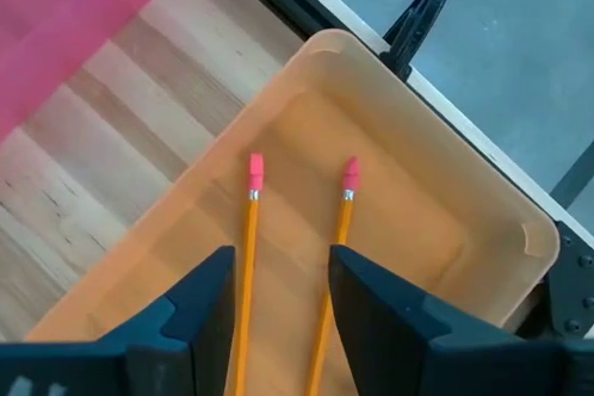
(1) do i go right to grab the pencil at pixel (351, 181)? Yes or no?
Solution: Yes.
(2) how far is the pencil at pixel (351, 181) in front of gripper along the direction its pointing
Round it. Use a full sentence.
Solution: The approach-axis offset between the TCP and the pencil at pixel (351, 181) is 6 in.
